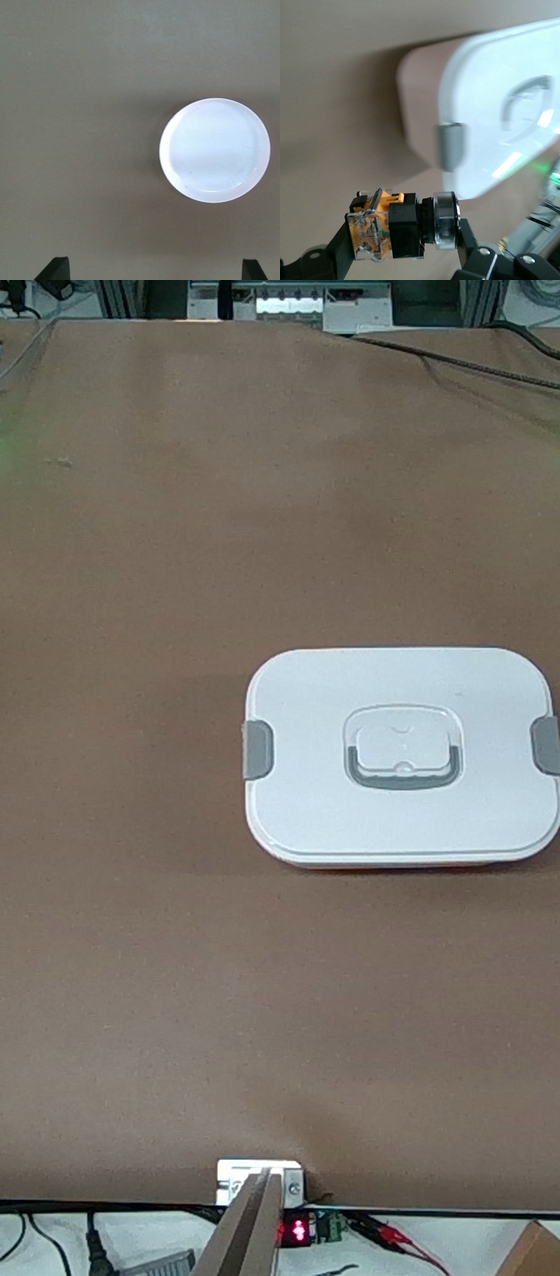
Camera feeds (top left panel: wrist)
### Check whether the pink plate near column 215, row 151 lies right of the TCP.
Yep

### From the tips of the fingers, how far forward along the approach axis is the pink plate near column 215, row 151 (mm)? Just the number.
351

